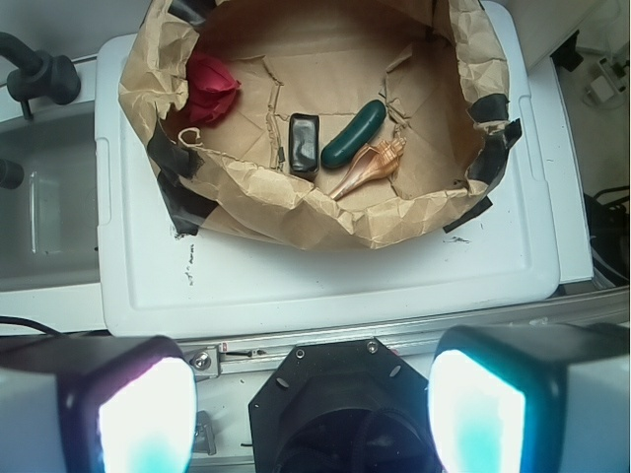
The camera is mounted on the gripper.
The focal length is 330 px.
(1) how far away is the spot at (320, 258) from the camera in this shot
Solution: Around 297 mm.
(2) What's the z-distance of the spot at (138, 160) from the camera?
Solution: That's 305 mm.
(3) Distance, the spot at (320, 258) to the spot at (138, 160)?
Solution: Straight line: 197 mm.
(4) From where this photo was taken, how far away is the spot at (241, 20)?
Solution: Its depth is about 288 mm.
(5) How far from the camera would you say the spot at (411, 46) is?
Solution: That's 299 mm.
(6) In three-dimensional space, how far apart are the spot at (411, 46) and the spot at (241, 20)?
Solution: Around 162 mm, point to point.
